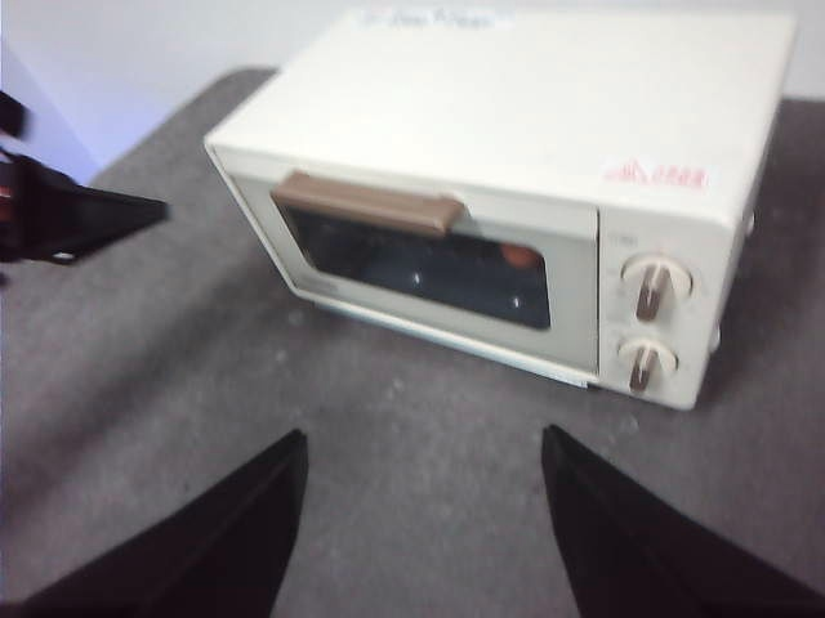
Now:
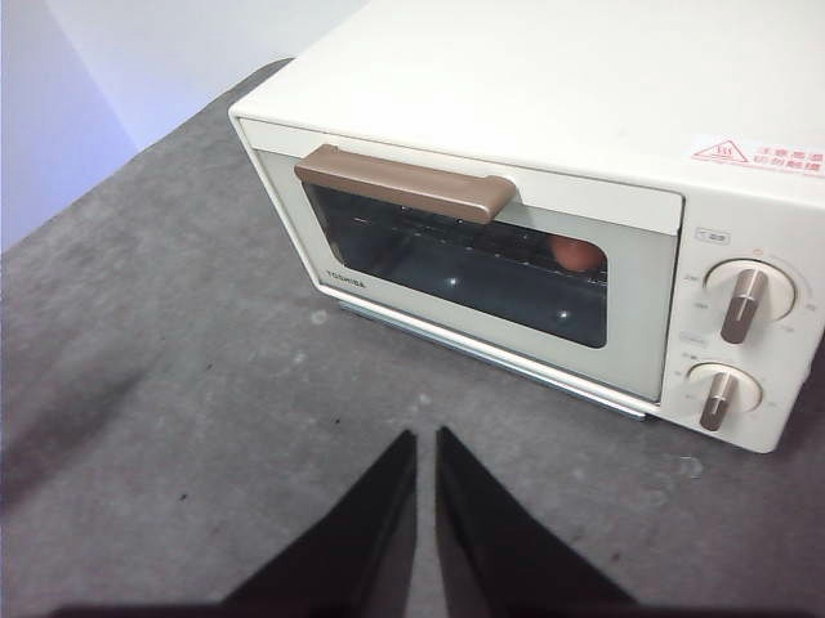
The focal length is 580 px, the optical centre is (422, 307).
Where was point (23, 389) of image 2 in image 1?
[20, 403]
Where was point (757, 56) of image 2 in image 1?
[658, 81]
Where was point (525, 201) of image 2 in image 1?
[473, 216]
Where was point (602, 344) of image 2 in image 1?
[548, 328]
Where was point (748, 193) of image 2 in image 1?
[646, 206]
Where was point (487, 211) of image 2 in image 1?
[441, 228]
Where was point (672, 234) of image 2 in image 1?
[592, 238]
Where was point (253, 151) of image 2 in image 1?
[229, 177]
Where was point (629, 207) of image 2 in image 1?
[558, 218]
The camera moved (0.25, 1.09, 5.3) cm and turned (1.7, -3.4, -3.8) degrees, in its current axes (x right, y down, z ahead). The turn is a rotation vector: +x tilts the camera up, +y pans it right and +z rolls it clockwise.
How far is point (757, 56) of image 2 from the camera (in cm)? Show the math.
In image 1: (658, 81)
Lens distortion: small
Without the rotation = (658, 81) rotated by (-1.7, 3.4, 3.8) degrees = (711, 112)
Shift in y = 112 - 56 = 56 px
Pixels from centre = 112 - 307 = -195 px
Depth = (focal length · move down - pixels from centre · move ahead) / shift = (580 · 1.09 - (-195) · 5.3) / 56 = (632.2 - (-1033.5)) / 56 = 1665.7 / 56 = 29.7 cm
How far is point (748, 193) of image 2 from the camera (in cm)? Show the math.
In image 1: (646, 206)
Lens distortion: small
Without the rotation = (646, 206) rotated by (-1.7, 3.4, 3.8) degrees = (691, 238)
Shift in x = 691 - 748 = -57 px
Pixels from centre = 691 - 422 = 269 px
Depth = (focal length · move right - pixels from centre · move ahead) / shift = (580 · 0.25 - 269 · 5.3) / (-57) = (145 - 1425.7) / (-57) = -1280.7 / (-57) = 22.5 cm
